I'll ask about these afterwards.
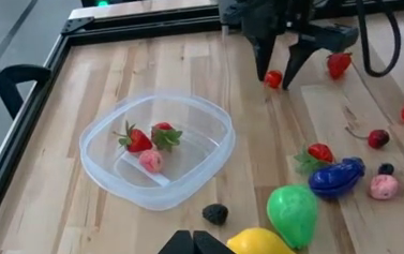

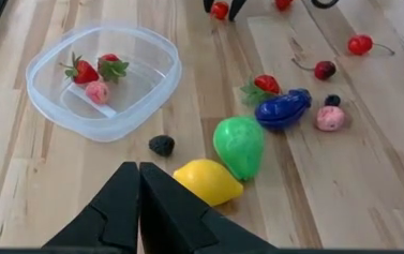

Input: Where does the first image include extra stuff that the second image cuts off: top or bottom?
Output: top
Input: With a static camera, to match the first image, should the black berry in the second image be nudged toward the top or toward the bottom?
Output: toward the bottom
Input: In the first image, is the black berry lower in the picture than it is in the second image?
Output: yes
